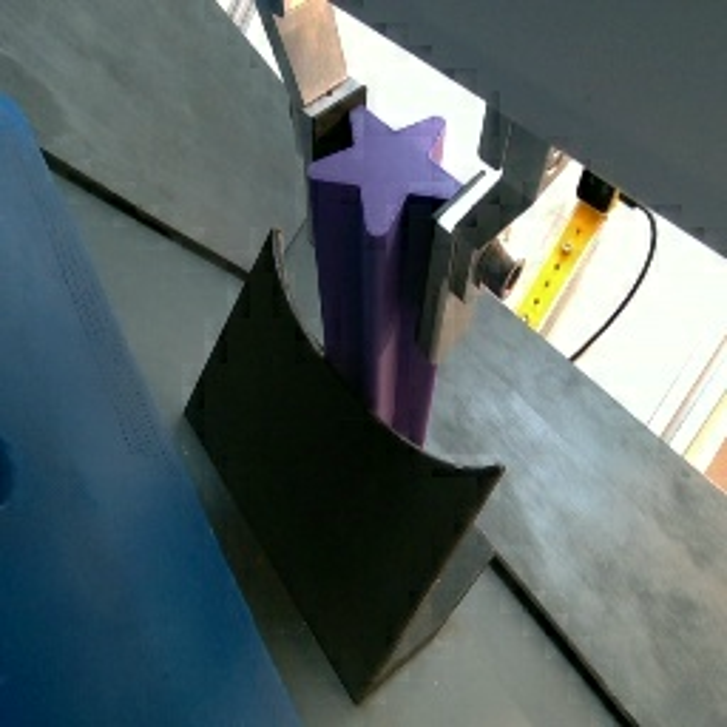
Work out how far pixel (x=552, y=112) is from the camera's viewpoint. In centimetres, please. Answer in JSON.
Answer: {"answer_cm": 6.8}
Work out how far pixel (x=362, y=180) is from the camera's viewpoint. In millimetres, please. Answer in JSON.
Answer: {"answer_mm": 119}
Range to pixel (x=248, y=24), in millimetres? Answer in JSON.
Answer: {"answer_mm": 900}
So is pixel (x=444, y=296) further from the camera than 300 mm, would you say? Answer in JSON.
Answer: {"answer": false}
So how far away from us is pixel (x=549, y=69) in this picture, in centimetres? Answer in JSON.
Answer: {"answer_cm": 6.4}
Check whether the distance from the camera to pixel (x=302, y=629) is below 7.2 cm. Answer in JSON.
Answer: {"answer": false}
